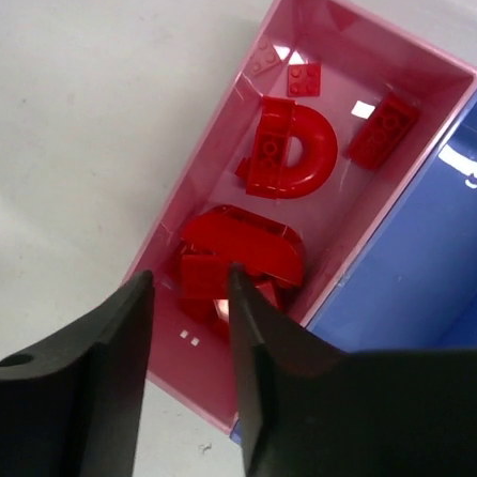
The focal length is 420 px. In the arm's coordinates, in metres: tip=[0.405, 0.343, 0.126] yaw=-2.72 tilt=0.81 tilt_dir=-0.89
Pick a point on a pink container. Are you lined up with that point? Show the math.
Pink container: at (368, 57)
Spot straight below the gripper: (226, 250)
Error right in the image ~ 0.062 m
Error up in the image ~ 0.085 m
Image right, in the arm's axes = (cos(yaw), sin(yaw)) = (cos(-2.72), sin(-2.72)) = (-0.912, -0.409)
Image up, in the arm's axes = (-sin(yaw), cos(yaw)) = (0.409, -0.912)
Move = error right * image right + error up * image up = 0.062 * (-0.912, -0.409) + 0.085 * (0.409, -0.912) = (-0.022, -0.103) m
Target = tip + move = (0.405, 0.343) + (-0.022, -0.103) = (0.383, 0.240) m
Distance to move = sqrt((-0.022)**2 + (-0.103)**2) = 0.105 m
Lined up (within 0.02 m)? 0.105 >= 0.02, so no
